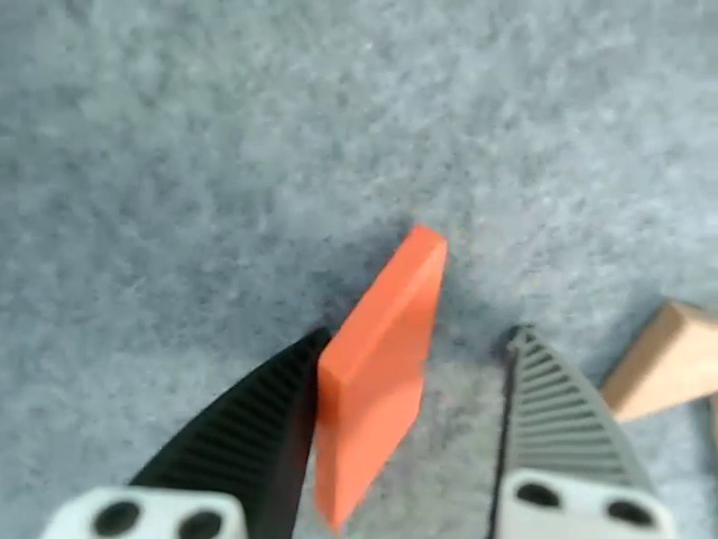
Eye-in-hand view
Prompt: what's the gap in depth from the spot at [99, 80] to the spot at [174, 392]
Roughly is fine. Spell it out.
Response: Three centimetres

Prompt: Is the tan triangle at [663, 362] less than 5 centimetres away from where the picture was taken?
Response: Nope

Prompt: Say how far the spot at [22, 183] is from the tan triangle at [663, 362]. Roughly is fine. Spell it out.
Response: Fourteen centimetres

